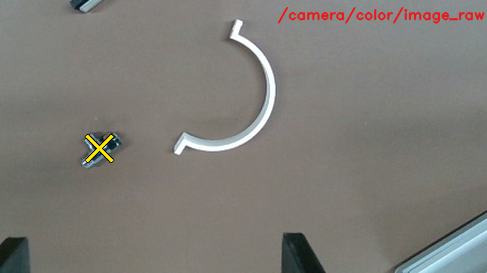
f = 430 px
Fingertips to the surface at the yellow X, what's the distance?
Close to 418 mm.

